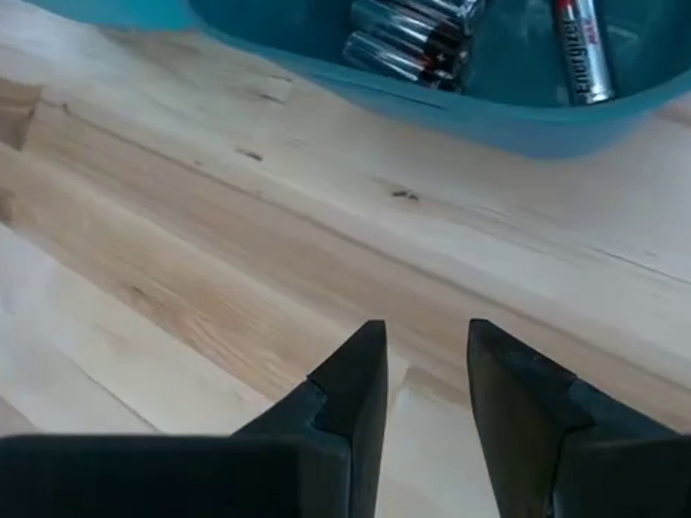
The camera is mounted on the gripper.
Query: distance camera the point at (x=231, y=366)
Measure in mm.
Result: 213 millimetres
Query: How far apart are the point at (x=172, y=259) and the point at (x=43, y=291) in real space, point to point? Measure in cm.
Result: 9.5 centimetres
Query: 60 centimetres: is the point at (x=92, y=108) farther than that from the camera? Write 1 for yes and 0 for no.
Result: 0
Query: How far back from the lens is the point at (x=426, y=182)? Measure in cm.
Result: 17.9 centimetres
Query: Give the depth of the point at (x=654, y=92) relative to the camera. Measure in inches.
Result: 3.2 inches
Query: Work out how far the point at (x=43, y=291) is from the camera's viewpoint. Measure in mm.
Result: 271 millimetres
